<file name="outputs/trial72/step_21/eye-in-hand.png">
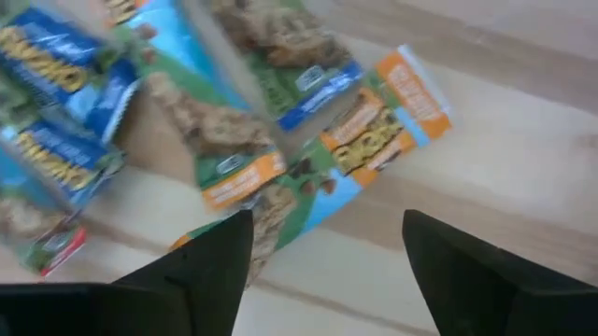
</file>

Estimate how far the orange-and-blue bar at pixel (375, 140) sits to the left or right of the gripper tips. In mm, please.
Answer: right 21
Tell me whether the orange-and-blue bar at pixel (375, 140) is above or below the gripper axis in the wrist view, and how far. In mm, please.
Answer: up 22
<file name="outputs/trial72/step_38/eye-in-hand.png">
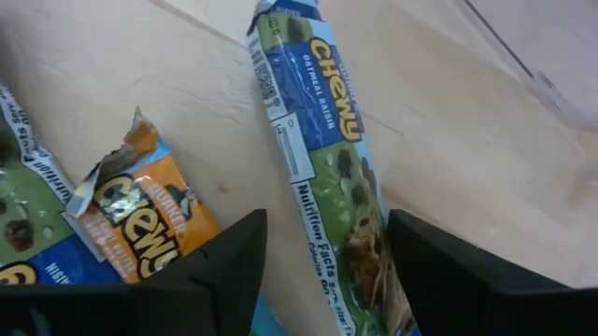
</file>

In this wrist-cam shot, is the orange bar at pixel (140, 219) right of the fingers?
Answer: No.
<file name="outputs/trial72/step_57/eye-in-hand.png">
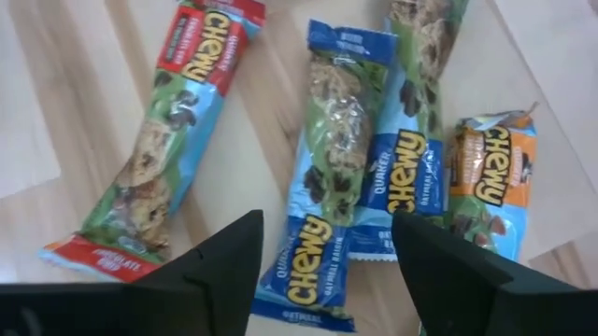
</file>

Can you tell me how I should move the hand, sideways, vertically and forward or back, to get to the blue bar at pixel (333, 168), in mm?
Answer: right 2, up 15 and forward 14
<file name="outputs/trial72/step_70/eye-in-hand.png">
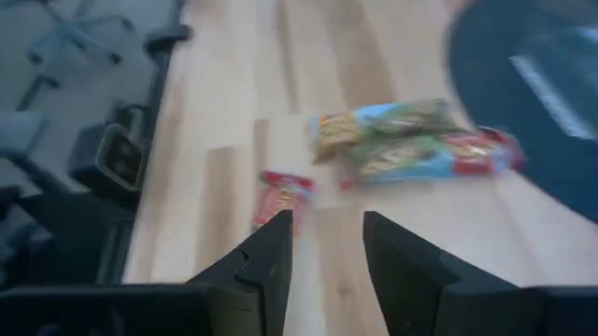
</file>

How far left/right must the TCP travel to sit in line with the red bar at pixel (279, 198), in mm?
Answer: left 25
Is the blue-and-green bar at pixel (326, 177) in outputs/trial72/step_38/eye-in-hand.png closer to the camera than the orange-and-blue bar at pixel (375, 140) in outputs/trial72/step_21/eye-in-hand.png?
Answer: Yes.
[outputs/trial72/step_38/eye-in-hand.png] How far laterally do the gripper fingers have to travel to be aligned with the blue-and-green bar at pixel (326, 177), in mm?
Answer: left 3
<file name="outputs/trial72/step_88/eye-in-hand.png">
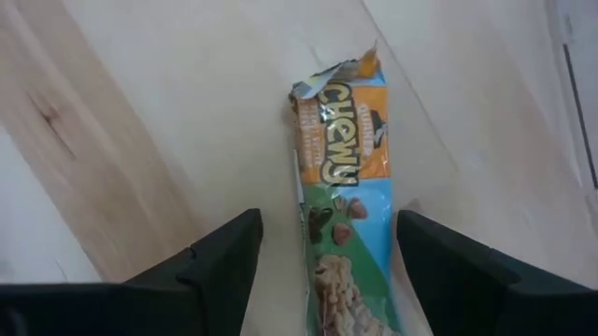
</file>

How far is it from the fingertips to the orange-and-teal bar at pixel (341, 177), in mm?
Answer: 20
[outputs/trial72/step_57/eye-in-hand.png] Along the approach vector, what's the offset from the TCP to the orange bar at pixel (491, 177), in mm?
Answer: 18
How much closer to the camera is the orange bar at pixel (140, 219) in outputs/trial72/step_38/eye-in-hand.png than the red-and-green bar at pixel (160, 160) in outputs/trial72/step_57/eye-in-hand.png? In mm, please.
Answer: 27
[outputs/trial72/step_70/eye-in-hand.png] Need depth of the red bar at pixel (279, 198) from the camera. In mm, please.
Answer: 221
